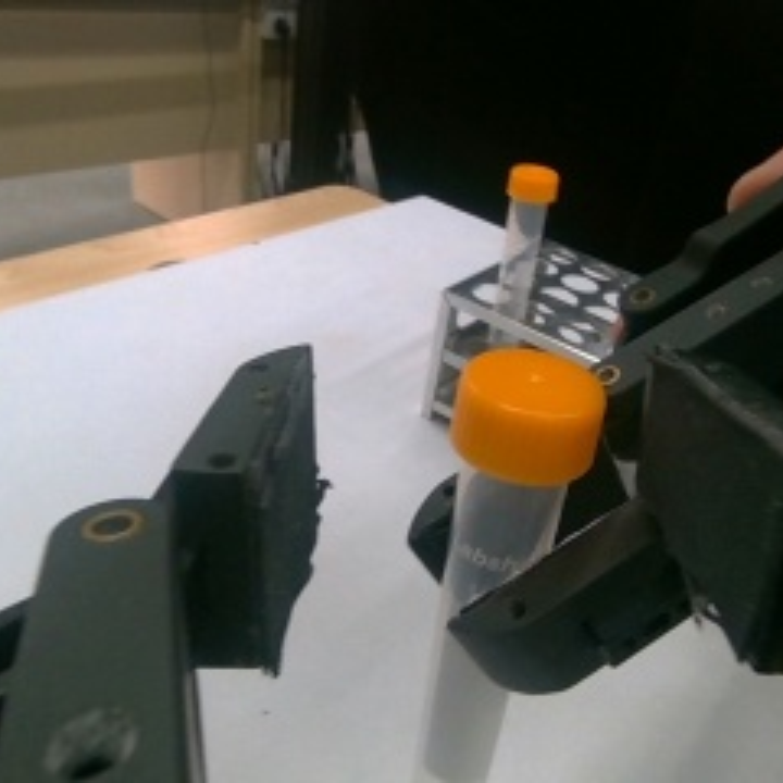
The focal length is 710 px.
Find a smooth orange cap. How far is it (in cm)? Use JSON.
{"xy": [530, 399], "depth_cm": 9.8}
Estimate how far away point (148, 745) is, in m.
0.048
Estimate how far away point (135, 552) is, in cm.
6.7
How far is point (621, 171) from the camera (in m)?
1.143
